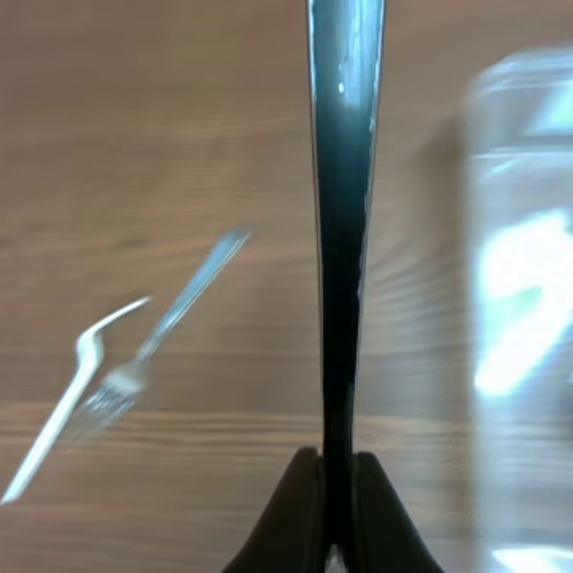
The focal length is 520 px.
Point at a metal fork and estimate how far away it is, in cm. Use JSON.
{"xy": [123, 384], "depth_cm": 36.3}
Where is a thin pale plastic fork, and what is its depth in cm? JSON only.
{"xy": [88, 343], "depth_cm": 37.0}
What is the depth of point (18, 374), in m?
0.370
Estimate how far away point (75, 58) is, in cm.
39.9
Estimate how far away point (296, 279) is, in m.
0.365
